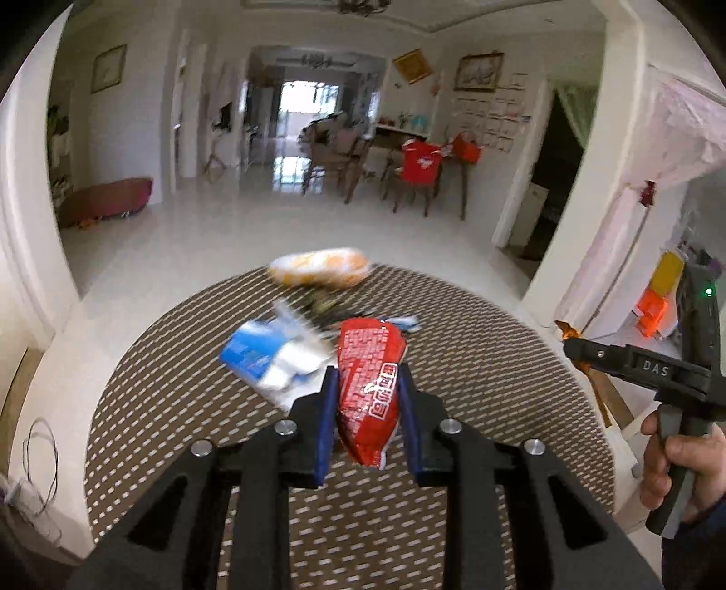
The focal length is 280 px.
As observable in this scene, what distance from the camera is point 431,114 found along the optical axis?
3.71 metres

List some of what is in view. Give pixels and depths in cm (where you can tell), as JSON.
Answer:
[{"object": "glossy red plastic-film snack wrapper", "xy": [370, 390]}, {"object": "round table", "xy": [477, 363], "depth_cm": 30.8}]

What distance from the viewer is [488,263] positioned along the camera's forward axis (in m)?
2.41

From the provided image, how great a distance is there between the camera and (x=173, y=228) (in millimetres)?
1848

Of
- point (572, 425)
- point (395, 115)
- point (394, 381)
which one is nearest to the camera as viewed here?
point (394, 381)

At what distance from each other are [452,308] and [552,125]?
3095 millimetres

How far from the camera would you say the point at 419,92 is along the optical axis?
3482 millimetres

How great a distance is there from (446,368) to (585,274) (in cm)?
191.4

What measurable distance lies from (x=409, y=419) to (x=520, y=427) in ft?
0.76

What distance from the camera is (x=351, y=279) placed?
36.4 centimetres

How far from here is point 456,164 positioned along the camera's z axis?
339.6cm

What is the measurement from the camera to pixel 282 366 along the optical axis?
23.0cm

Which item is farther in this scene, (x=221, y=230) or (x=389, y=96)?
(x=389, y=96)

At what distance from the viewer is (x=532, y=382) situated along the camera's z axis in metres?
0.29

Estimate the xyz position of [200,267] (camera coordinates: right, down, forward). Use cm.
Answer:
(-102.3, -21.9, 151.1)

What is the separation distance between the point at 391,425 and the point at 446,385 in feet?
0.62

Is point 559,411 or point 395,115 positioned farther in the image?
point 395,115

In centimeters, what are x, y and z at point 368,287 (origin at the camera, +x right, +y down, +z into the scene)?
(0.4, -2.2, 38.3)
